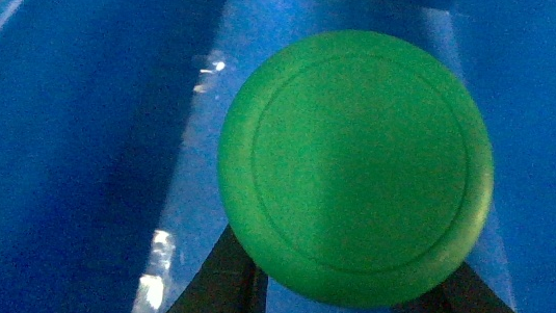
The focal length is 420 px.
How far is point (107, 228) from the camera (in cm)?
29.5
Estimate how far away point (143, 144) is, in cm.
33.9
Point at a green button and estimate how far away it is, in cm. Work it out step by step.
Pixel: (354, 166)
Endpoints: (348, 306), (363, 31)
Size in the image = √((363 - 348)² + (306 - 31)²) = 275 px
True size ≈ 4.3 cm
Distance from the camera = focal length · true size / size in the image = 420 · 4.3 / 275 = 6.6 cm
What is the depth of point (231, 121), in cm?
6.7
